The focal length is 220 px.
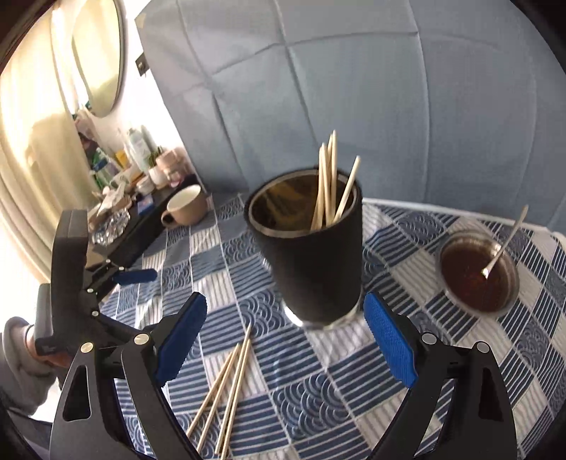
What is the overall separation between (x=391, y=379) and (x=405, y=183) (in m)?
0.318

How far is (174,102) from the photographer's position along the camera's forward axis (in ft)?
1.405

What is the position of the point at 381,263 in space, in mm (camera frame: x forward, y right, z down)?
(304, 146, 42)

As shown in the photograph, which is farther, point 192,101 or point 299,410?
point 192,101

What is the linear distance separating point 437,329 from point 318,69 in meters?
0.406

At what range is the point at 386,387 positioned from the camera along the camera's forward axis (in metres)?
0.180

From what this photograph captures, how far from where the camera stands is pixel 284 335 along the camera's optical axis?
263 mm

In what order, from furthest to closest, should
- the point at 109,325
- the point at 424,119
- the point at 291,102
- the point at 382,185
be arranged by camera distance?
the point at 382,185 → the point at 291,102 → the point at 424,119 → the point at 109,325

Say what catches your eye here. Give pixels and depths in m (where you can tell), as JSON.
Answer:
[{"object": "oval mirror", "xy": [103, 53]}, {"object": "metal spoon", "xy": [504, 244]}, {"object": "side shelf", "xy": [142, 219], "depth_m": 0.487}]

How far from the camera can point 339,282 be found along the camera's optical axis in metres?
0.203

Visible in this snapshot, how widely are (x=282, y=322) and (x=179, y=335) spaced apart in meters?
0.216

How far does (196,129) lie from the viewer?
18.40 inches

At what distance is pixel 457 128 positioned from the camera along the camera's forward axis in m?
0.224

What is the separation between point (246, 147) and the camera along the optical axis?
1.466 feet

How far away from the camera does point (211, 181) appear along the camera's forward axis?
1.929 feet

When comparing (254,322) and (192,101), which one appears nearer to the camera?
(254,322)

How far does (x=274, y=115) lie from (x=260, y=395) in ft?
1.449

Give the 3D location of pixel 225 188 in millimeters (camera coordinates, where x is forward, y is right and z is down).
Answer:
(580, -162, -130)
